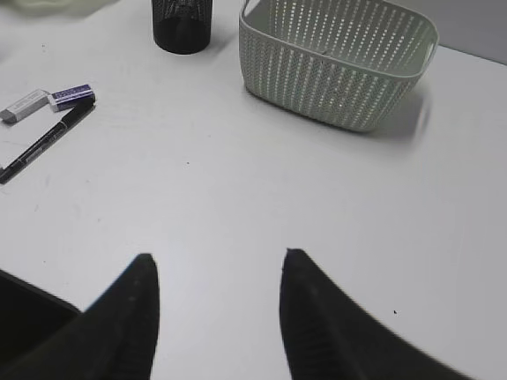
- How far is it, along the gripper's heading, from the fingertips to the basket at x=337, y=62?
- That'd be 33.6 cm.
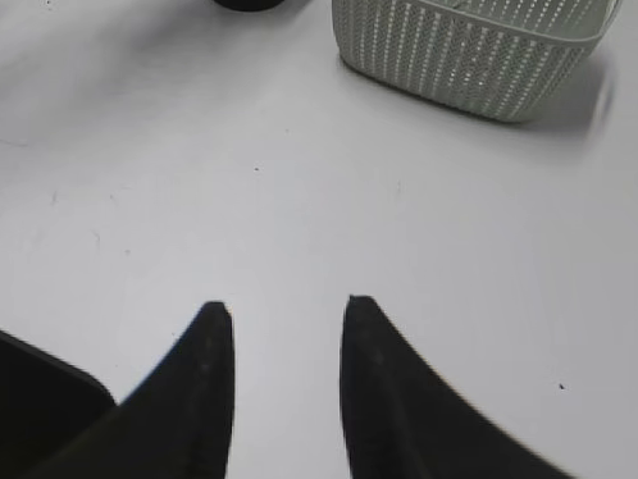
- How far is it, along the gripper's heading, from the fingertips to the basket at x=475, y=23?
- That'd be 33.3 cm.
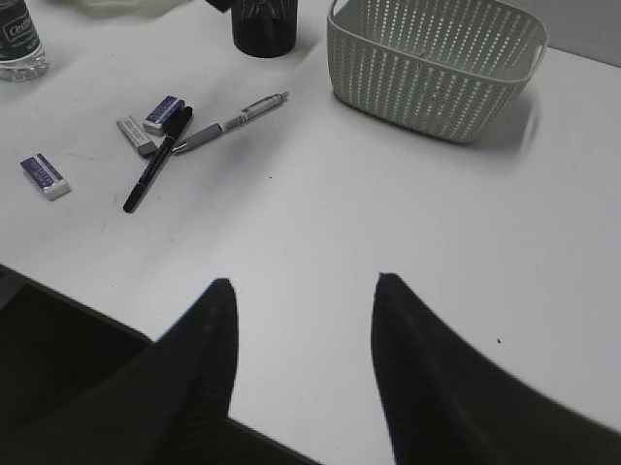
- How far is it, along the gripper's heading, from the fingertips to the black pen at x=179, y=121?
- That'd be 37.2 cm.
